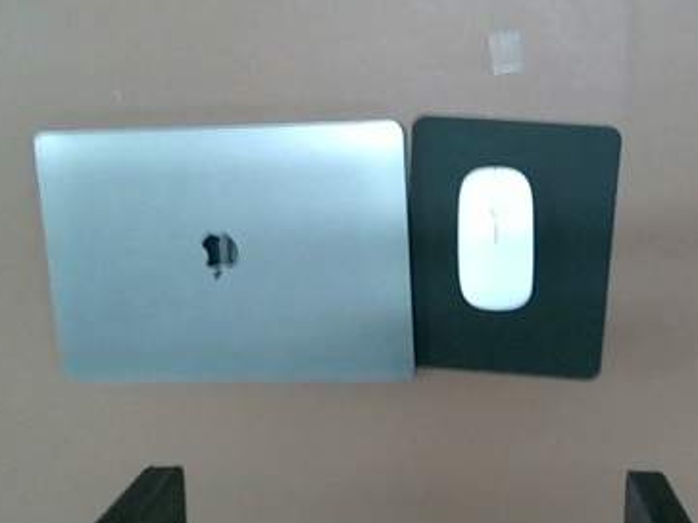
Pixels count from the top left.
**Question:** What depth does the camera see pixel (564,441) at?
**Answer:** Around 61.7 cm.

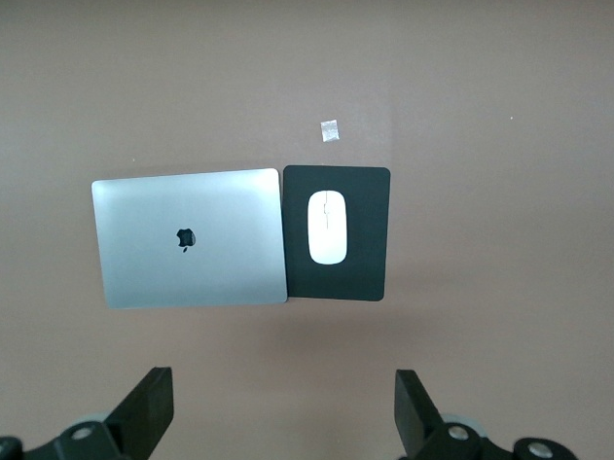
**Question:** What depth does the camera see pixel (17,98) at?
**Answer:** Around 60.6 cm.

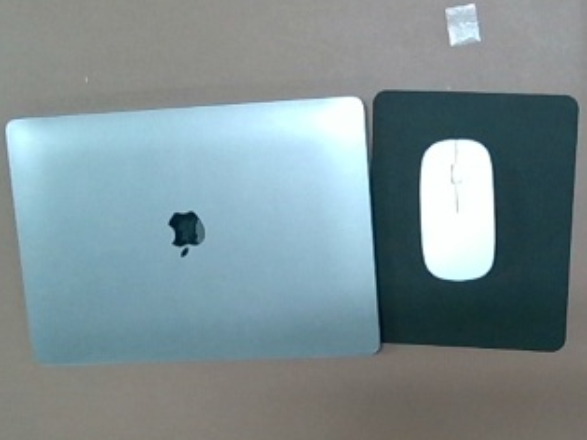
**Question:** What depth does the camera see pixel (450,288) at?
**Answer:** Around 57.9 cm.

